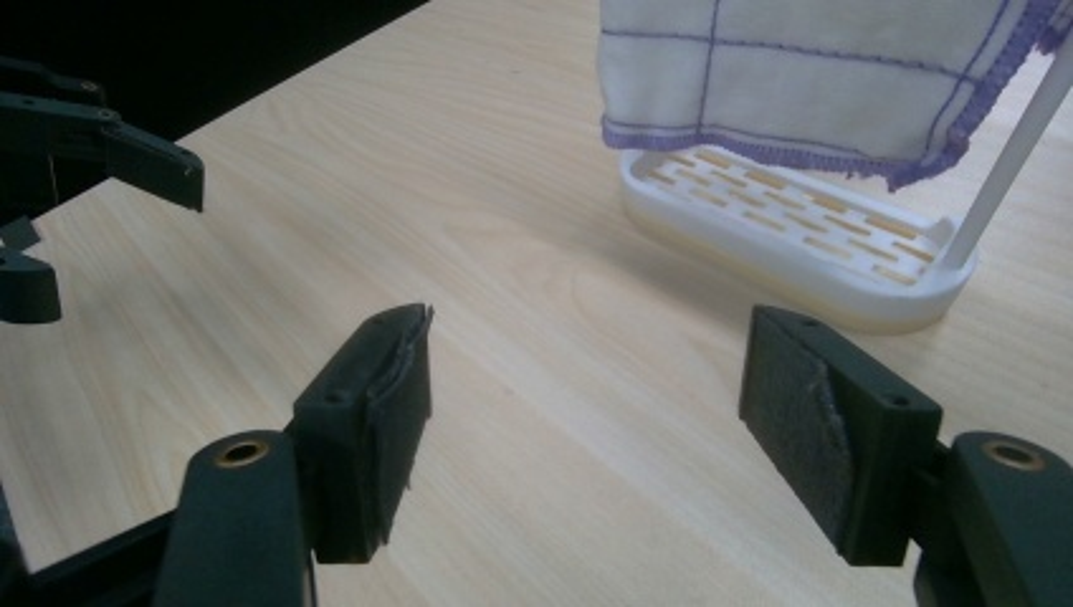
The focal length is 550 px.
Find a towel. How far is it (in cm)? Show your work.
Position in the image: (851, 87)
Edges: (603, 96), (995, 96)
Apparent span = 995 - 603 = 392 px
Real span: about 12.7 cm
Distance from the camera = focal length * real span / apparent span = 550 * 12.7 / 392 = 17.8 cm
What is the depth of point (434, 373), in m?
0.259
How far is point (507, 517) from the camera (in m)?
0.210
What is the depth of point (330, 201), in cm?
36.2
